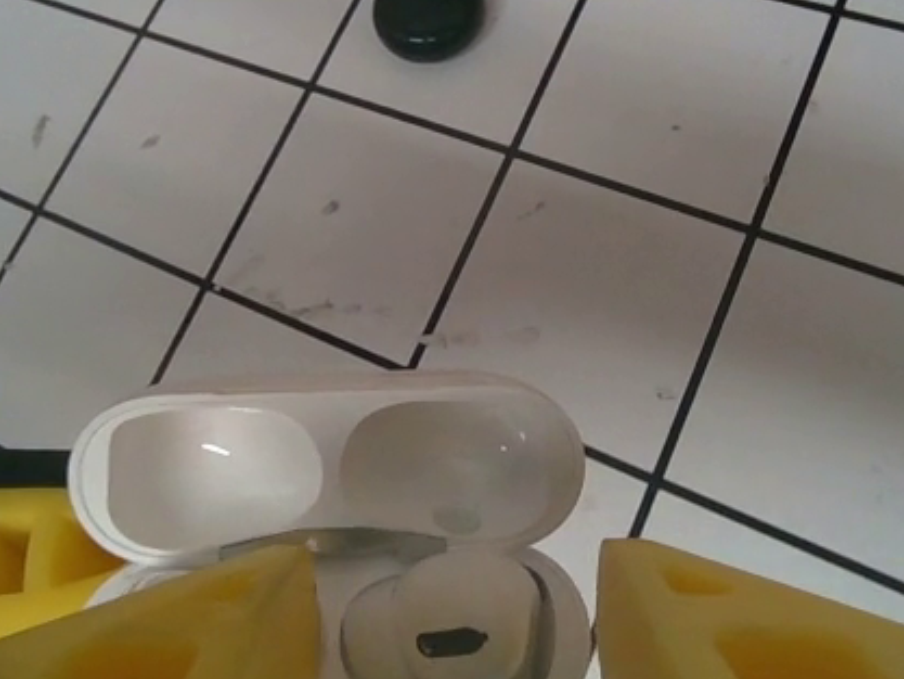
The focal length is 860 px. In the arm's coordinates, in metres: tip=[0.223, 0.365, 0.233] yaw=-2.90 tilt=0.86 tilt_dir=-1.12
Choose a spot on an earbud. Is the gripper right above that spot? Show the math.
Earbud: at (447, 630)
Spot straight below the gripper: (461, 588)
Gap right in the picture ≈ -0.002 m
Gap up in the picture ≈ -0.005 m
Picture right, in the arm's axes = (cos(yaw), sin(yaw)) = (cos(-2.90), sin(-2.90)) = (-0.971, -0.239)
Picture up, in the arm's axes = (-sin(yaw), cos(yaw)) = (0.239, -0.971)
Move = gap right × picture right + gap up × picture up = -0.002 × (-0.971, -0.239) + (-0.005) × (0.239, -0.971) = (0.001, 0.005) m
Goal = tip + move = (0.223, 0.365) + (0.001, 0.005) = (0.224, 0.370) m
Distance to move = √(0.001² + 0.005²) = 0.005 m
Lined up (within 0.02 m)? 0.005 < 0.02, so yes
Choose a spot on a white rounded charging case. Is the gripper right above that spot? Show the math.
White rounded charging case: at (399, 469)
Spot straight below the gripper: (461, 588)
Gap right in the picture ≈ -0.009 m
Gap up in the picture ≈ 0.015 m
Picture right, in the arm's axes = (cos(yaw), sin(yaw)) = (cos(-2.90), sin(-2.90)) = (-0.971, -0.239)
Picture up, in the arm's axes = (-sin(yaw), cos(yaw)) = (0.239, -0.971)
Move = gap right × picture right + gap up × picture up = -0.009 × (-0.971, -0.239) + 0.015 × (0.239, -0.971) = (0.012, -0.012) m
Goal = tip + move = (0.223, 0.365) + (0.012, -0.012) = (0.235, 0.353) m
Distance to move = √(0.012² + (-0.012)²) = 0.017 m
Lined up (within 0.02 m)? 0.017 < 0.02, so yes
